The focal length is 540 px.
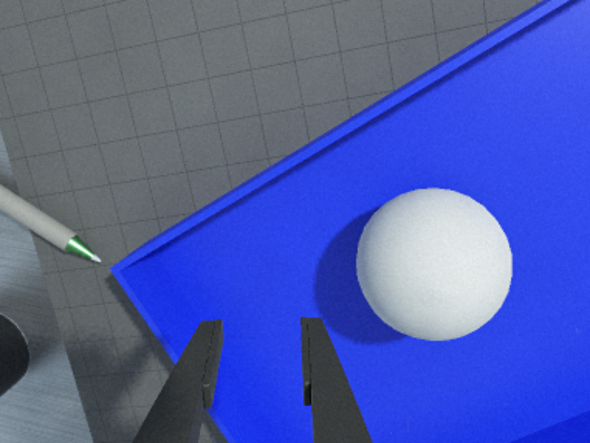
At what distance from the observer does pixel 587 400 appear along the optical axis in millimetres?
282

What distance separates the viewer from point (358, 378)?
0.300 metres

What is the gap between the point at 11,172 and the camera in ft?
1.004

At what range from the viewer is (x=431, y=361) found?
0.951 ft

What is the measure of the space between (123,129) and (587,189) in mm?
234

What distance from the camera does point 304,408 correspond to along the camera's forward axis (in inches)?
12.23

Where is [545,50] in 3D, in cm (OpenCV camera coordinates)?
(11.3, -7.7, 23.8)

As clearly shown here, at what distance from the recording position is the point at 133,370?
12.85 inches

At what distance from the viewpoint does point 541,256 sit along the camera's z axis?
26.5 centimetres

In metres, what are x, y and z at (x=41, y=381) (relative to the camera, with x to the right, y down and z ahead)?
(-0.158, 0.099, 0.343)

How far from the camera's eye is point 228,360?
1.018 feet
